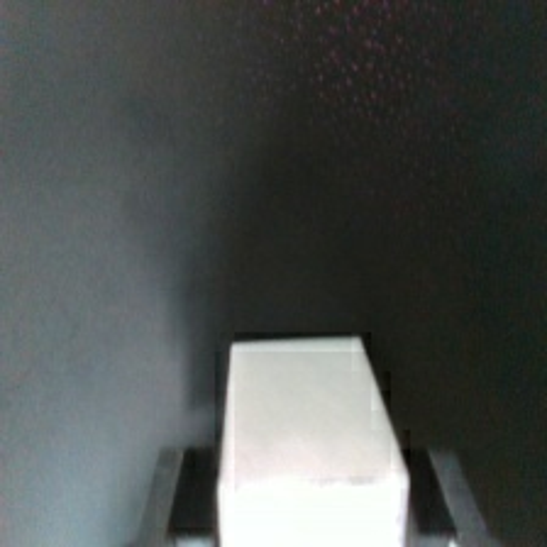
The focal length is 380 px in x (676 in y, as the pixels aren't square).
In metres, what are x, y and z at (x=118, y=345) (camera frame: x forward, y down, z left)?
(0.089, 0.010, 0.037)

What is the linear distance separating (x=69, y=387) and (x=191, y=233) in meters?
0.035

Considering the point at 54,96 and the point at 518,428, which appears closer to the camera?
the point at 54,96

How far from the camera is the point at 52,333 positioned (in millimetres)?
88

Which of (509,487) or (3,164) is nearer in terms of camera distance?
(3,164)

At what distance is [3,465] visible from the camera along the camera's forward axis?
0.092 m

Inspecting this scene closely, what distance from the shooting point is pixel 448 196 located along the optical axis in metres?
0.089

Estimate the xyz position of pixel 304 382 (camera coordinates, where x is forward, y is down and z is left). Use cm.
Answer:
(7.3, 1.2, -0.5)

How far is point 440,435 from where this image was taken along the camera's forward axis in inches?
3.87

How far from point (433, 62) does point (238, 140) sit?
0.142ft

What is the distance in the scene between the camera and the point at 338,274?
3.54 inches

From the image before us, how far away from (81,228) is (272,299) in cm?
4.3

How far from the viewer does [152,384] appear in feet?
0.299

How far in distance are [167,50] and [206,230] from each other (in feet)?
0.074

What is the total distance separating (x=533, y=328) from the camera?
9.5cm

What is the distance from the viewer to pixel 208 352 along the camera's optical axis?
0.091 meters

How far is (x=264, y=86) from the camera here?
82 millimetres

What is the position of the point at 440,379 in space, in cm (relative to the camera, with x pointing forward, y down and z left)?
(9.6, 1.5, -4.0)
